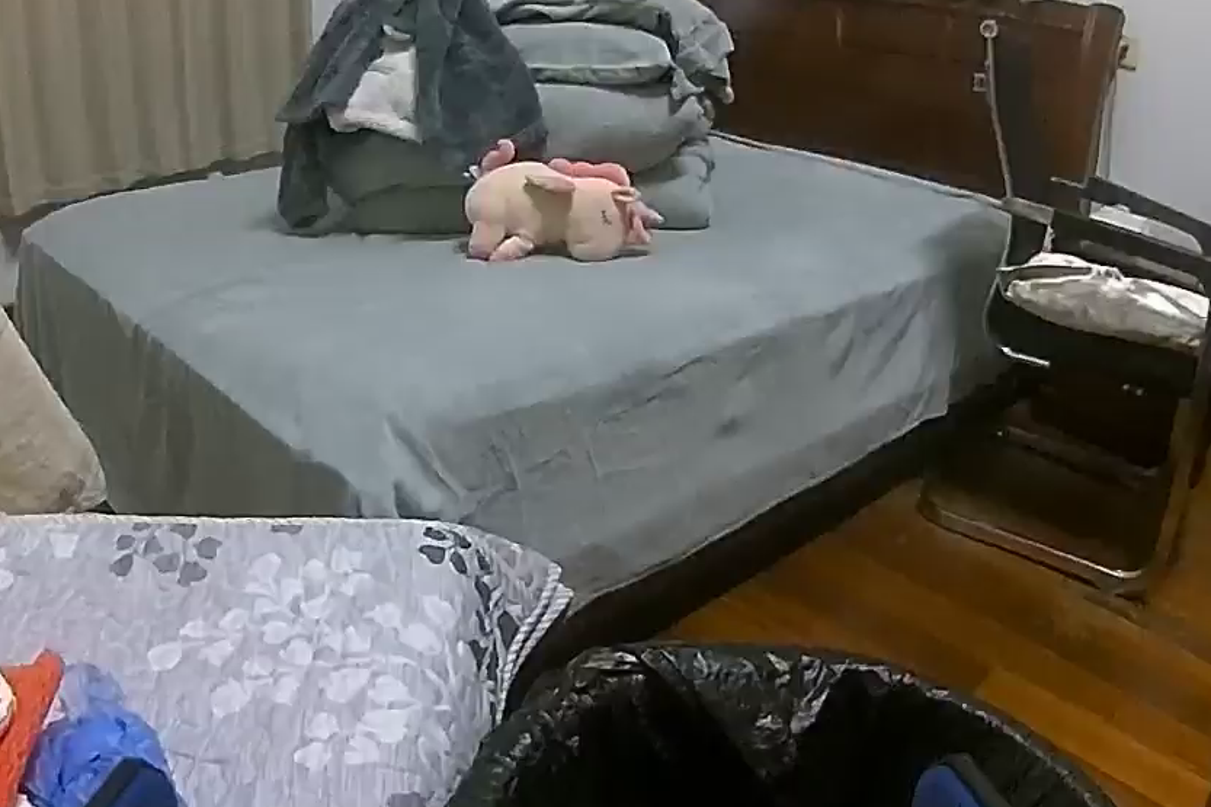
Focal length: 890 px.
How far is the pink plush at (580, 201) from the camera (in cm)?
141.6
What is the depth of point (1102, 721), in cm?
111.2
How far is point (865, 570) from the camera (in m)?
1.448
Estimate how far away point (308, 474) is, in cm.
87.0
